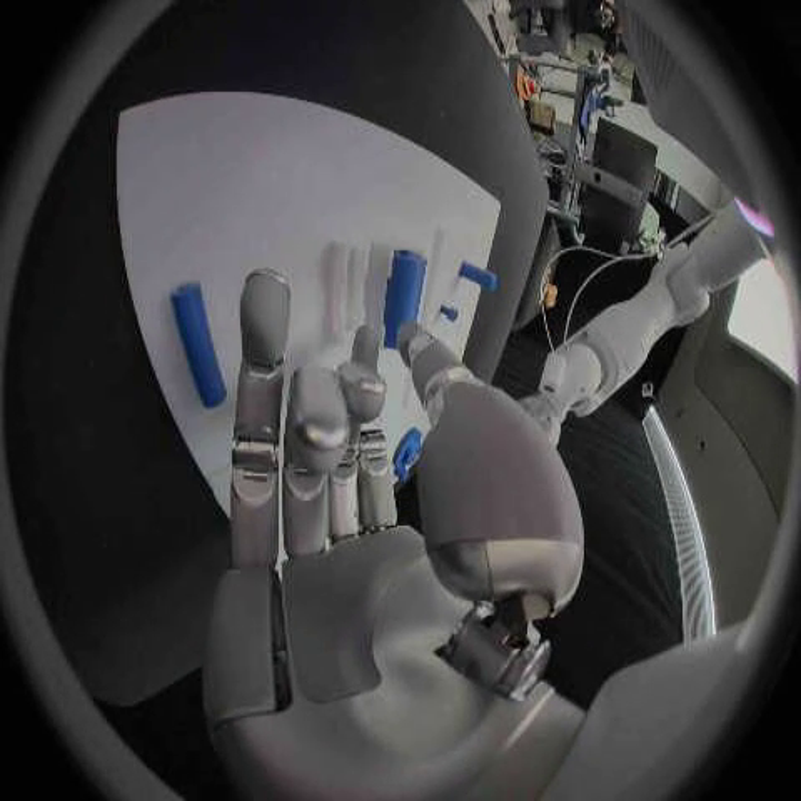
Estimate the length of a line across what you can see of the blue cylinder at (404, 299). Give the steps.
Actual size ≈ 2.5 cm
Edge pixels: (386, 297), (419, 302)
Size in pixels = sqrt((419 - 386)^2 + (302 - 297)^2) = 33 px
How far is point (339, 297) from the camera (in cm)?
14.7
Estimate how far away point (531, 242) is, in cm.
49.0
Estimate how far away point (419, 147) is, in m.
0.132
